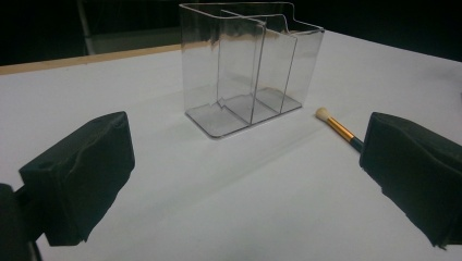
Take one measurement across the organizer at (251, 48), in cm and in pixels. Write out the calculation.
Actual span: about 13.1 cm
Opposite edges: (183, 71), (313, 68)
Span in the image = sqrt((313 - 183)^2 + (71 - 68)^2) = 130 px
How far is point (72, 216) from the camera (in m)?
0.057
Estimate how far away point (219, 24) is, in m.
0.157
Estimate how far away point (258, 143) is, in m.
0.213
